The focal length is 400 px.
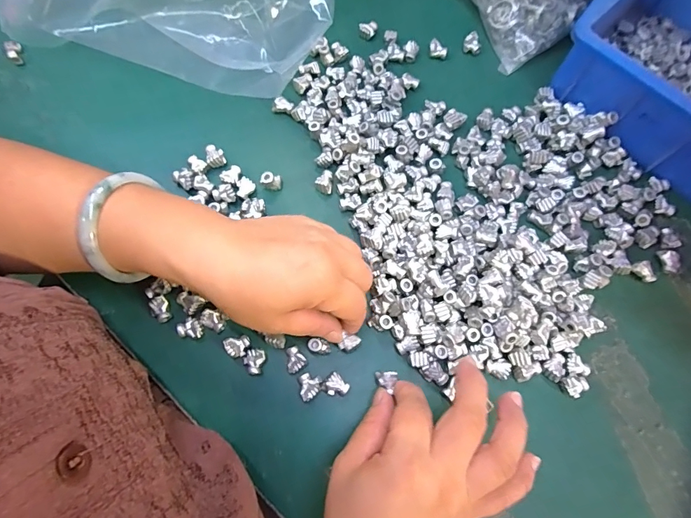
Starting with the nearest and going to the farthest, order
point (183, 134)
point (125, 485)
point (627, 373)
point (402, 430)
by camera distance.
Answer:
1. point (125, 485)
2. point (402, 430)
3. point (627, 373)
4. point (183, 134)

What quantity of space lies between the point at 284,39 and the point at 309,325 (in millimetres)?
275

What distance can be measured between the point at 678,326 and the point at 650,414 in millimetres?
71

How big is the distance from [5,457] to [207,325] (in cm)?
14.5

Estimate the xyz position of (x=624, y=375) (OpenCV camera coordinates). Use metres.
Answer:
(0.202, 0.084, 0.287)

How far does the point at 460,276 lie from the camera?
28.9cm

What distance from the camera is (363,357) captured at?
288mm

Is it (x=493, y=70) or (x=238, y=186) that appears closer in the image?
(x=238, y=186)

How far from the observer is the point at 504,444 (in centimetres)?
22.1

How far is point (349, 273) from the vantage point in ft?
0.804

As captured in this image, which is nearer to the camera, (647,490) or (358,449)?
(358,449)

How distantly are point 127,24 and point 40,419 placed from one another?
0.348 m

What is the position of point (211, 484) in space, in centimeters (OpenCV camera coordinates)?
(-7.1, 11.9, 20.9)

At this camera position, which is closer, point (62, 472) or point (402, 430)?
point (62, 472)

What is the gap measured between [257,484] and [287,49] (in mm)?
356

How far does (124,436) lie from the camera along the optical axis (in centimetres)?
17.7

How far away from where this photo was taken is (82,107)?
13.75 inches

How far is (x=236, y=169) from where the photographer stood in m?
0.323

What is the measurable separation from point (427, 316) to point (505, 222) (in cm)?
10.3

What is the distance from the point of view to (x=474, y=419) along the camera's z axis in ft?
0.735

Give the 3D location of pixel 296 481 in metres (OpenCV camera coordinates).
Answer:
(-0.032, 0.145, 0.258)

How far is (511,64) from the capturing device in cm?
37.5

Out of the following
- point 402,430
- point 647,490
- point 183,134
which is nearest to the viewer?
point 402,430
